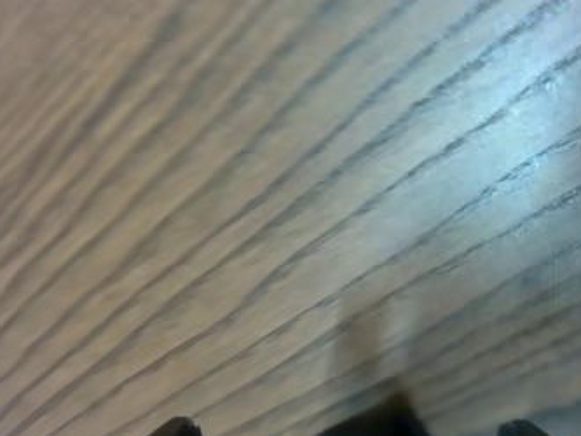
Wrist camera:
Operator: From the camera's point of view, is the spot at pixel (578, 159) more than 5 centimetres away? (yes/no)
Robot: Yes.
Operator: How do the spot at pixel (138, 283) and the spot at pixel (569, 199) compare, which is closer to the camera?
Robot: The spot at pixel (569, 199).
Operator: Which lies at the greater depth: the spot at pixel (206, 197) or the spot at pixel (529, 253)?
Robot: The spot at pixel (206, 197).
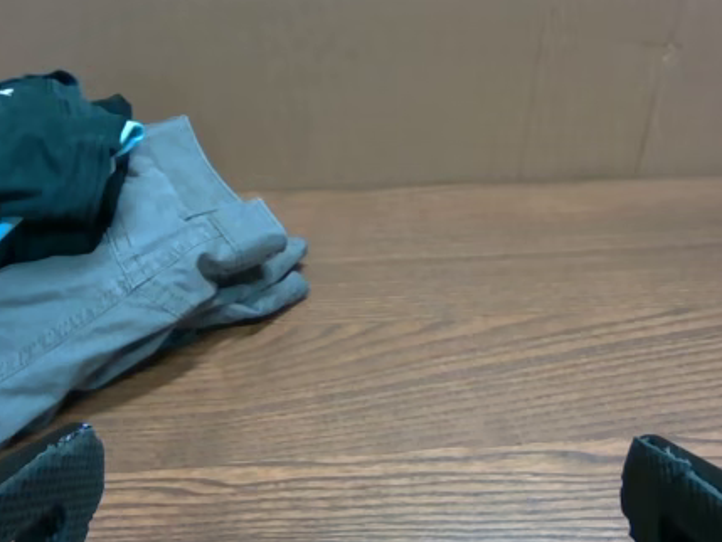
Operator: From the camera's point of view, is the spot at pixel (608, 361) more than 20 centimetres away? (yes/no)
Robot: Yes.
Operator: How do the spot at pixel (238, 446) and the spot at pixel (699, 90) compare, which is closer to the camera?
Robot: The spot at pixel (238, 446).
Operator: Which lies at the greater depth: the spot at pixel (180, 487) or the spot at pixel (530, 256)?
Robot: The spot at pixel (530, 256).
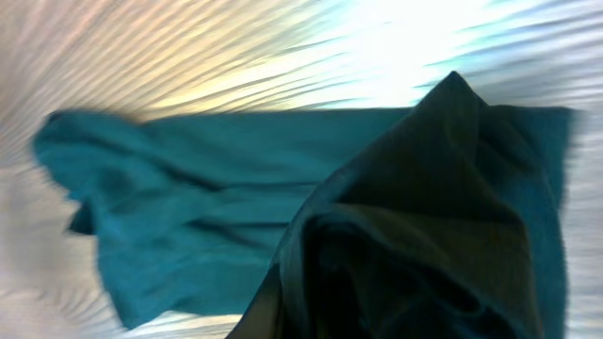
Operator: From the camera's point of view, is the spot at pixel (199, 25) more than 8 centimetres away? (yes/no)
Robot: Yes.
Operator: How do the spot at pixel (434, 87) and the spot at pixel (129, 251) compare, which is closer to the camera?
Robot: The spot at pixel (434, 87).
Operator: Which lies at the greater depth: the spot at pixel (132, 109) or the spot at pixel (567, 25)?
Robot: The spot at pixel (132, 109).
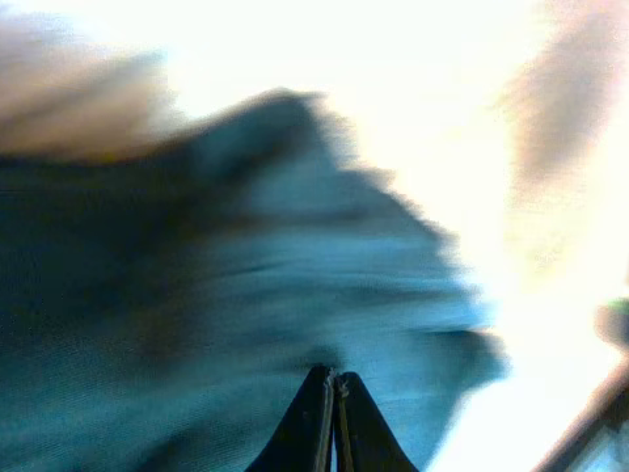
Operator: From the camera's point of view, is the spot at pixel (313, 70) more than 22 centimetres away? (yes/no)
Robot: No.
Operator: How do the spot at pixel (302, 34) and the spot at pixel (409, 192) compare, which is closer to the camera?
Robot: The spot at pixel (302, 34).
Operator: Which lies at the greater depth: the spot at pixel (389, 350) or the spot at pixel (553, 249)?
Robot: The spot at pixel (553, 249).
